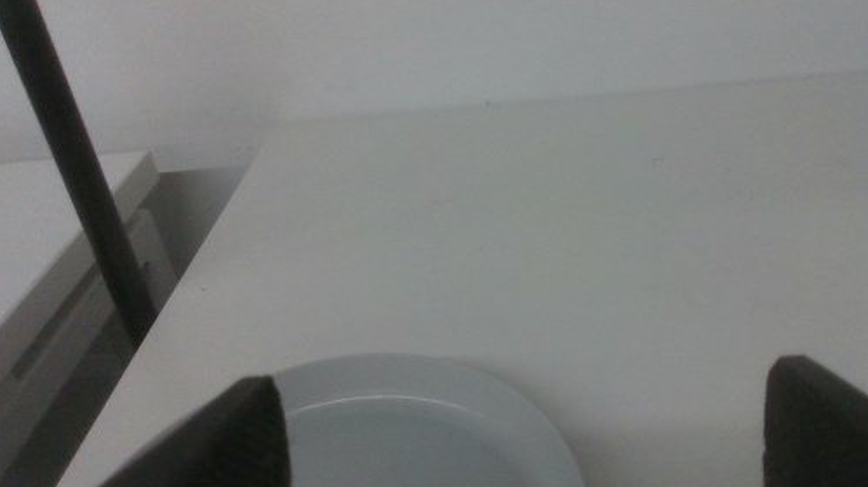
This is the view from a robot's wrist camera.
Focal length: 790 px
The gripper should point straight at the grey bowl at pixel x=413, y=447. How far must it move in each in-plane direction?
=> 4.3 cm to the left, 13.3 cm down
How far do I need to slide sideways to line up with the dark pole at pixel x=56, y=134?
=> 22.1 cm to the left
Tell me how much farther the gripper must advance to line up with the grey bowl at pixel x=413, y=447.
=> Approx. 16.5 cm
